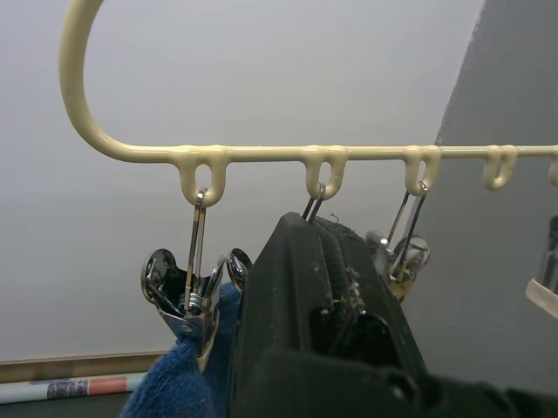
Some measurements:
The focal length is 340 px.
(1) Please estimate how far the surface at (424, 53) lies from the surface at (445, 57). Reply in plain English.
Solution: Approximately 0.060 m.
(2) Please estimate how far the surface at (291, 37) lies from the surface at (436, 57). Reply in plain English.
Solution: Approximately 0.352 m.
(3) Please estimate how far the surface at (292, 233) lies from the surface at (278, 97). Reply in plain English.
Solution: Approximately 0.692 m.
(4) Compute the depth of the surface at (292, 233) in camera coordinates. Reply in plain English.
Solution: The depth is 0.079 m.
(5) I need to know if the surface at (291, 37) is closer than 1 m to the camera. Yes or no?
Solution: Yes.
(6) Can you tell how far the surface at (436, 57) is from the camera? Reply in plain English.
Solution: It's 0.778 m away.
